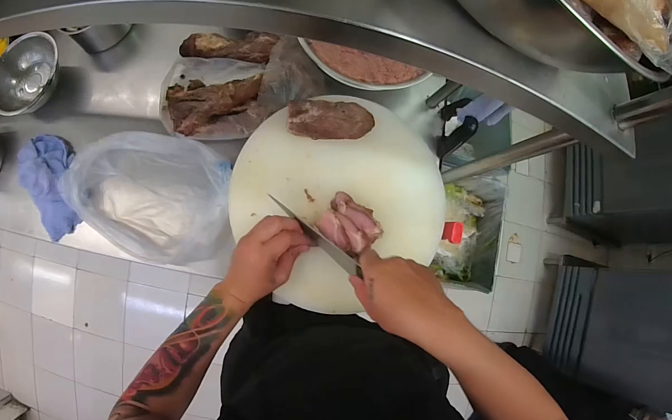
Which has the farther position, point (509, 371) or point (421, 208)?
point (421, 208)

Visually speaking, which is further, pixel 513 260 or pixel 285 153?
pixel 513 260

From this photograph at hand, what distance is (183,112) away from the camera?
556 millimetres

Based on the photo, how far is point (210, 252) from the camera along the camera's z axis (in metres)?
0.58

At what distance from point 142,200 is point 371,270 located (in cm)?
45.8

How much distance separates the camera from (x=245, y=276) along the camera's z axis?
1.514 ft

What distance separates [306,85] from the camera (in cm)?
61.0

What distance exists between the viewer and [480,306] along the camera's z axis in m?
1.59

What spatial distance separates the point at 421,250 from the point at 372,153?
18.2 centimetres

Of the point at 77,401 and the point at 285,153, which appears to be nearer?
the point at 285,153

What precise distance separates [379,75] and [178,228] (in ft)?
1.58

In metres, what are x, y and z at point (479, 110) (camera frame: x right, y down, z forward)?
(0.262, -0.187, 0.575)

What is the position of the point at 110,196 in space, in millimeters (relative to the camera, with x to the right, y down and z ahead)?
(-441, -36, 567)

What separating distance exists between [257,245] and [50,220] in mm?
481

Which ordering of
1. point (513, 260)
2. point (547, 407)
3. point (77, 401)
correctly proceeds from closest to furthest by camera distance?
point (547, 407), point (77, 401), point (513, 260)

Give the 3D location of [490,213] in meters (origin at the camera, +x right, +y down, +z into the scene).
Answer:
(0.488, 0.004, 1.004)

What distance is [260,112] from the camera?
565 mm

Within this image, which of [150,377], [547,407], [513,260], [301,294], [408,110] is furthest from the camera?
[513,260]

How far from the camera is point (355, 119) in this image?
1.787 feet

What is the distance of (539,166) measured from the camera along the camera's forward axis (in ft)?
5.64

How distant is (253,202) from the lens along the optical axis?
53.2cm

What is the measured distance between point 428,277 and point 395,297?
0.05 metres

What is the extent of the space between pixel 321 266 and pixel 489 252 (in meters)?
0.66
